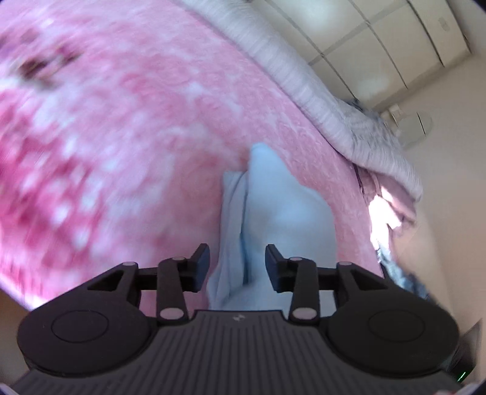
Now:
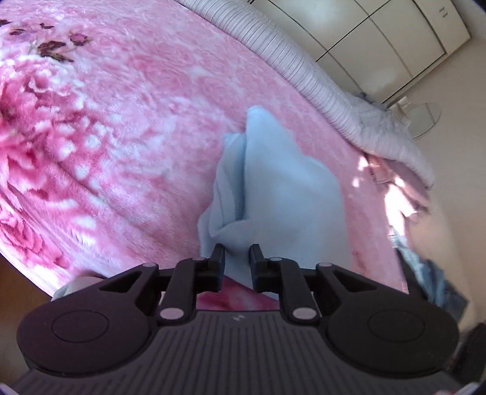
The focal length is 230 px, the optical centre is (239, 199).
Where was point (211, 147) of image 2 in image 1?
[210, 189]
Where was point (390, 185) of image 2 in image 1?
[378, 198]
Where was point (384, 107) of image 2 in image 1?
[375, 114]
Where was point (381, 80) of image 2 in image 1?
[374, 87]
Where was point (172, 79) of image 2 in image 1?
[168, 104]
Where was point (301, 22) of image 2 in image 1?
[297, 24]
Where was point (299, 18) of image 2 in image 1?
[296, 20]
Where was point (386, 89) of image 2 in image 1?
[378, 95]
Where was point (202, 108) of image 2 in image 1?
[200, 139]
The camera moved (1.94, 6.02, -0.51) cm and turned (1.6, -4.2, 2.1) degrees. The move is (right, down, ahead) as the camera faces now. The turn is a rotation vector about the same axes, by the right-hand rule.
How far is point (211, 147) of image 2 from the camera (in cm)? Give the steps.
Same point in image 1: (210, 189)
Lens distortion: small
Without the rotation = (210, 189) rotated by (-1.6, 4.2, -2.1) degrees = (227, 196)
Shift in y = 196 - 147 = 49 px
Pixels from centre = 196 - 199 = -3 px
Depth = (focal length * move down - pixels from centre * move ahead) / shift = (230 * 6.02 - (-3) * (-0.51)) / 49 = (1384.6 - 1.53) / 49 = 1383.07 / 49 = 28.2 cm
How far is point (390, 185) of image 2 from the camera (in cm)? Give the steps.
Same point in image 1: (378, 198)
Lens distortion: too large to triangulate
Depth by eye ~ 90.1 cm
